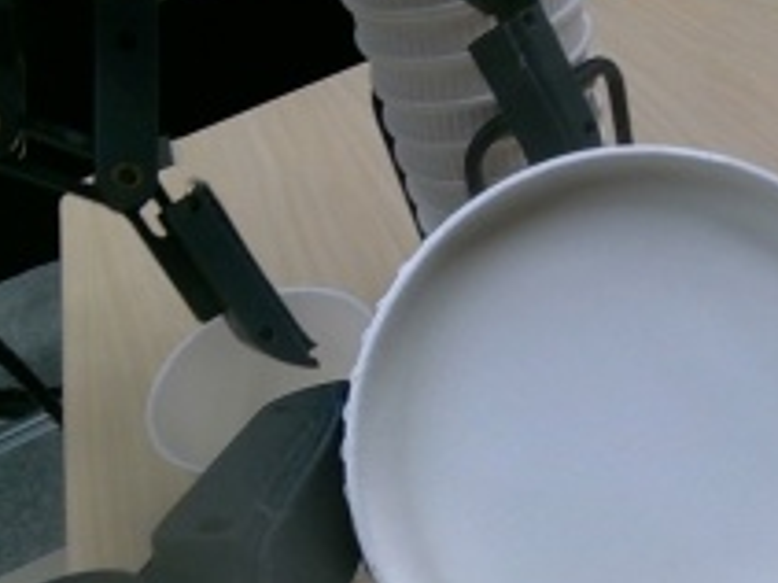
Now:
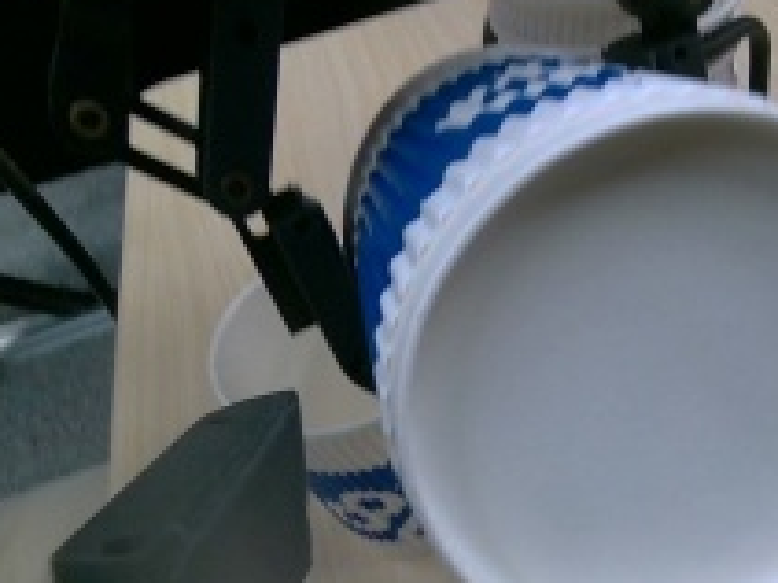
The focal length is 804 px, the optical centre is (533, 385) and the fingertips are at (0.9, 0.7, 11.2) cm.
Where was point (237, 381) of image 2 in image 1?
[182, 438]
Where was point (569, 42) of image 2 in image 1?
[452, 96]
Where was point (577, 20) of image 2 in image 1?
[455, 76]
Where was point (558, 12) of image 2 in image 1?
[438, 73]
